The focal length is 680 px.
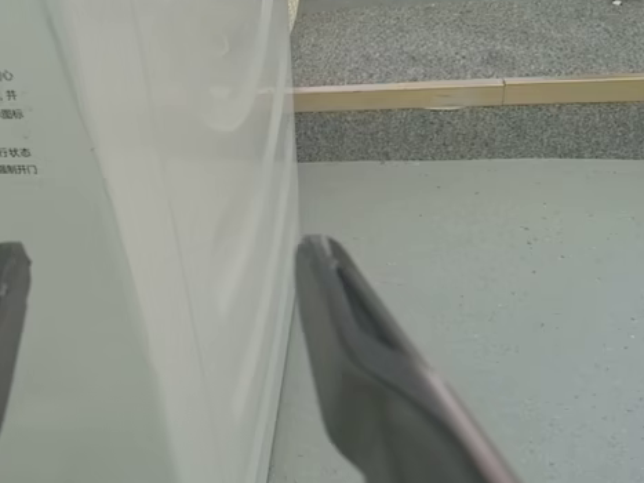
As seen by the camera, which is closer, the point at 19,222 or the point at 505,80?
the point at 19,222

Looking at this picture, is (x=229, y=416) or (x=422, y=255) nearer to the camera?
(x=229, y=416)

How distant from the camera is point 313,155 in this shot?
95.8 centimetres

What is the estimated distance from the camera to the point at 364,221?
0.876 m

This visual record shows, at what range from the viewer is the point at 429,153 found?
96.5 centimetres

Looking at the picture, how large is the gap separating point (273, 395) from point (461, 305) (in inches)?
9.77

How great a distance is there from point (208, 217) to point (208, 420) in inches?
4.22

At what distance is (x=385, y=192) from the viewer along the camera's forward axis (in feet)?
3.021

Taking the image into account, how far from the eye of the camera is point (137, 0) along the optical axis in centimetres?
22.6

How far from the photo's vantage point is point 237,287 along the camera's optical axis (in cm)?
43.1

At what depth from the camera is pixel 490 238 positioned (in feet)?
2.807

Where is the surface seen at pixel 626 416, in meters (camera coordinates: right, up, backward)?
(0.257, -0.148, -0.680)

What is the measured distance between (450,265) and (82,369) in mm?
599

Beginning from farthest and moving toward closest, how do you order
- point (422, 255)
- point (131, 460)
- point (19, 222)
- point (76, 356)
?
point (422, 255), point (131, 460), point (76, 356), point (19, 222)

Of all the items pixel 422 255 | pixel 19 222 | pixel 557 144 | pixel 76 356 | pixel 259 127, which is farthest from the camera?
pixel 557 144

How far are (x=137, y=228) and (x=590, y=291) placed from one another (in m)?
0.650

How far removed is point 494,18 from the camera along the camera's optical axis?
1.045 meters

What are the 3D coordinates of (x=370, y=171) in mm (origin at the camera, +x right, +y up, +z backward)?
(62, 95, -954)

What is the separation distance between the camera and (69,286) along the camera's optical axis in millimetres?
240

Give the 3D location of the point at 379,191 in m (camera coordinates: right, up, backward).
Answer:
(0.071, 0.067, -0.926)

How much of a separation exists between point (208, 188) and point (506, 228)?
591 millimetres

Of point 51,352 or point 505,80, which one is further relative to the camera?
point 505,80

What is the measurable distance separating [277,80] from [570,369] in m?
0.388
